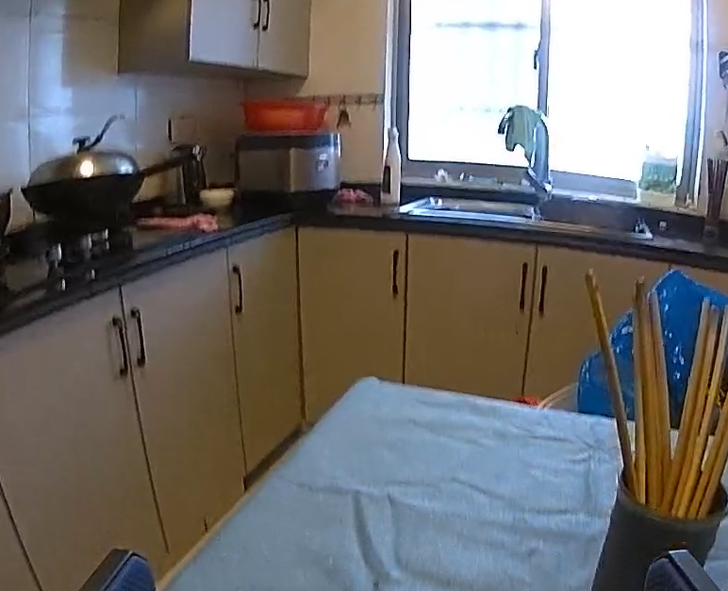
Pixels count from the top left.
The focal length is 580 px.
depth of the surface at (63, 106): 1.46 m
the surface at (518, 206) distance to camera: 1.90 m
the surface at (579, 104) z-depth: 1.94 m
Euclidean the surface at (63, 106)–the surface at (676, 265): 1.75 m
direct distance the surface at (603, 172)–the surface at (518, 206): 0.39 m
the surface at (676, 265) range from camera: 1.38 m
